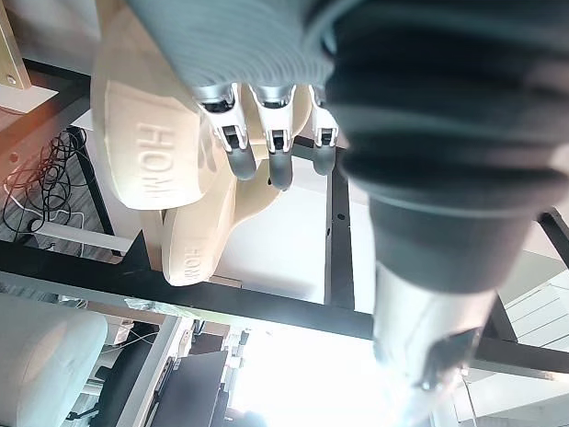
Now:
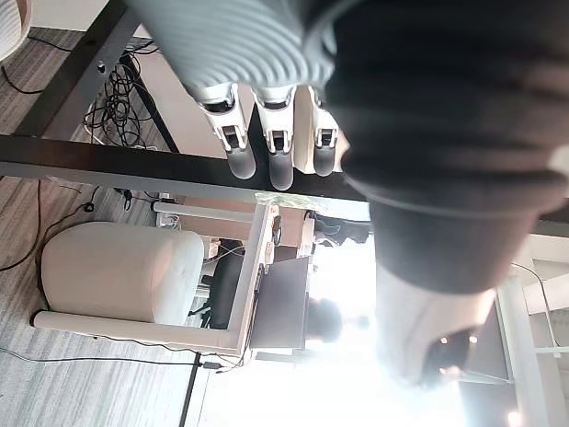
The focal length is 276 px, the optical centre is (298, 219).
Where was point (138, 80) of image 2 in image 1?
[81, 149]
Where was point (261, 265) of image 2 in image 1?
[170, 359]
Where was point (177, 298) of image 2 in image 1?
[55, 396]
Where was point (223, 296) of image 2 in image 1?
[118, 396]
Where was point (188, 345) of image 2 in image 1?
out of view
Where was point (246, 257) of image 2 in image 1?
[154, 348]
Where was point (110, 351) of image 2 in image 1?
out of view
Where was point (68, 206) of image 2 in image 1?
out of view
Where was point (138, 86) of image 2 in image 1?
[80, 155]
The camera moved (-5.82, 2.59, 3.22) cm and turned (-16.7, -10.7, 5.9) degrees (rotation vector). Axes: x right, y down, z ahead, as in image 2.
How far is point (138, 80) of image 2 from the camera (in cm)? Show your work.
Same point in image 1: (81, 149)
Lens distortion: small
Without the rotation = (81, 149) rotated by (16.7, 10.7, -5.9) degrees = (128, 90)
Disparity in x = 128 − 138 = -10 px
Pixels from centre = 128 − 298 = -170 px
Depth = (focal length × move right − pixels from centre × move ahead) ÷ disparity = (276 × (-5.82) − (-170) × 3.22) ÷ (-10) = (-1606.32 − (-547.4)) ÷ (-10) = -1058.92 ÷ (-10) = 105.9 cm
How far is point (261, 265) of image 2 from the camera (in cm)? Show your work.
Same point in image 1: (170, 359)
Lens distortion: small
Without the rotation = (170, 359) rotated by (16.7, 10.7, -5.9) degrees = (246, 271)
Disparity in x = 246 − 261 = -15 px
Pixels from centre = 246 − 298 = -52 px
Depth = (focal length × move right − pixels from centre × move ahead) ÷ disparity = (276 × (-5.82) − (-52) × 3.22) ÷ (-15) = (-1606.32 − (-167.44)) ÷ (-15) = -1438.88 ÷ (-15) = 95.9 cm
